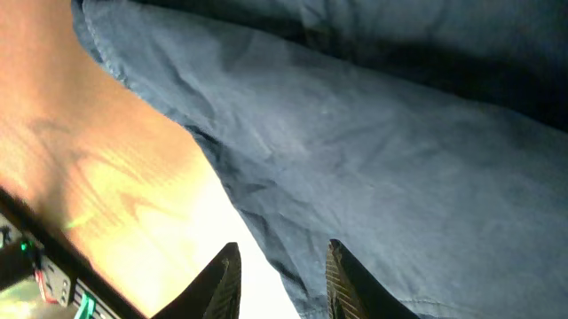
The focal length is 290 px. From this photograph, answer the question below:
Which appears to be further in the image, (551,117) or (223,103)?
(223,103)

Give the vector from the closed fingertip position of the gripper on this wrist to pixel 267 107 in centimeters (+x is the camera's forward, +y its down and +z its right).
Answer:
(14.2, -7.6, -1.1)

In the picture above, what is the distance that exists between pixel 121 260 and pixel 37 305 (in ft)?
0.54

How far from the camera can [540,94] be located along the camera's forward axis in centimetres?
17.9

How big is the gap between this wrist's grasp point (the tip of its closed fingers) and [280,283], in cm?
22.4

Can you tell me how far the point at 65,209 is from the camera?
0.44m

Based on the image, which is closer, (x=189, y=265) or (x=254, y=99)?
(x=254, y=99)

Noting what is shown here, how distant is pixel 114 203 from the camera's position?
1.264ft

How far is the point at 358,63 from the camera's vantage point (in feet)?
0.72

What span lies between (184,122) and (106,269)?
0.29m

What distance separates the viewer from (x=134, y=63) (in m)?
0.28

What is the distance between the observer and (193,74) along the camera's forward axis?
0.25 meters

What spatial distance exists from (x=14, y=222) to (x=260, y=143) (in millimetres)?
487

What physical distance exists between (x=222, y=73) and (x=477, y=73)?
0.605 feet

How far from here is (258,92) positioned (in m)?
0.23

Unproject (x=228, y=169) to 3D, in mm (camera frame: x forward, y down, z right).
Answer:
(293, 12, -54)

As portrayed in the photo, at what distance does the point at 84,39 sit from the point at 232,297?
37.3 centimetres

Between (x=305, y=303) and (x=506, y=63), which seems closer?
(x=506, y=63)

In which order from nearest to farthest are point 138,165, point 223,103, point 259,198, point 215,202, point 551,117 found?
point 551,117
point 223,103
point 259,198
point 215,202
point 138,165

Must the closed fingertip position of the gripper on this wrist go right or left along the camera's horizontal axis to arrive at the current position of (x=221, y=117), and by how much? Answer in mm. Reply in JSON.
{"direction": "left", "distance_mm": 55}

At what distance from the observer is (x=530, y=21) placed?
6.84 inches

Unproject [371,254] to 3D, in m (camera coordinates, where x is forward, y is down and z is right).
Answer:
(0.248, 0.083, 0.078)

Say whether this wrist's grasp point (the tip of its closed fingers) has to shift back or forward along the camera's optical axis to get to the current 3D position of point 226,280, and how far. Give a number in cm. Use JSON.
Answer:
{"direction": "back", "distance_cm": 2.3}

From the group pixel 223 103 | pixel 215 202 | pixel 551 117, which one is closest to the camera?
pixel 551 117

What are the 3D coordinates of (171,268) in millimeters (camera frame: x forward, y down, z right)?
(365, 140, -140)

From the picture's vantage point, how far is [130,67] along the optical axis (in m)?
0.29

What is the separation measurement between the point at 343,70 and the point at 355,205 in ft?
0.36
